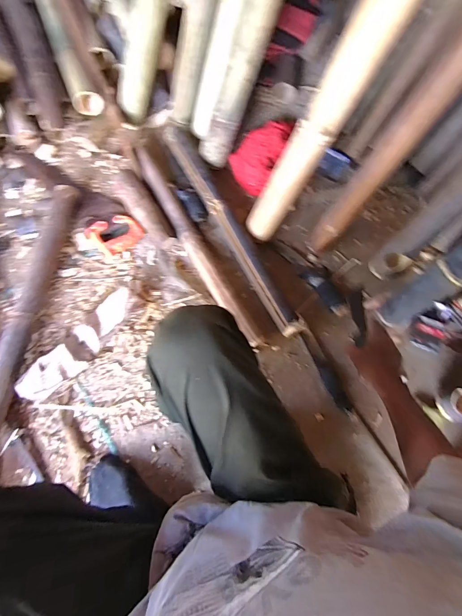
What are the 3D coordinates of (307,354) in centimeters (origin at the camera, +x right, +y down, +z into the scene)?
(18.3, 11.0, 76.8)

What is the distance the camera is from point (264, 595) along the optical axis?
23.7cm

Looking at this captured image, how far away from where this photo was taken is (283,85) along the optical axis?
946 mm

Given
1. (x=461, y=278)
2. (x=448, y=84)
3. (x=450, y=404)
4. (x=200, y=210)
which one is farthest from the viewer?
(x=200, y=210)

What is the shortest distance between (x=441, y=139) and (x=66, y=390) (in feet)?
3.56

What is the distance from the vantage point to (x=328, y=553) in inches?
9.84

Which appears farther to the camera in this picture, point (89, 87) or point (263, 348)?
point (89, 87)

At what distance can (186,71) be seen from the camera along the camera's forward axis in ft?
2.76

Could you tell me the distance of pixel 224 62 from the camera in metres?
0.76

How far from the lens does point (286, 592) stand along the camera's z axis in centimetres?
22.9

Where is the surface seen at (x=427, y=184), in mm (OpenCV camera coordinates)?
(512, -323, 841)

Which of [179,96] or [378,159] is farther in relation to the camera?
[179,96]

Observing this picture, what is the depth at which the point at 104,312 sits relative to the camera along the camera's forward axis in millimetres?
762

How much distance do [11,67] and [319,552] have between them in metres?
1.25

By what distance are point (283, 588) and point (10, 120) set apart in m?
1.20

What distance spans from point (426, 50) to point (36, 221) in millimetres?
1044

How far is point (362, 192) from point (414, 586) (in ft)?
2.12

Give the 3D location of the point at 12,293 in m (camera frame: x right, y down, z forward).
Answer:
(-0.573, -0.039, 0.845)

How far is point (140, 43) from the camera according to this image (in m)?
0.77

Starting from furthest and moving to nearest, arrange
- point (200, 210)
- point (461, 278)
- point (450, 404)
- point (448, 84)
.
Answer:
point (200, 210) > point (450, 404) > point (461, 278) > point (448, 84)

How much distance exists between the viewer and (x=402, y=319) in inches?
29.76

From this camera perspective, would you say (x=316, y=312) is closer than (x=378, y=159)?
No

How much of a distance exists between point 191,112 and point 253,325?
62.0 cm
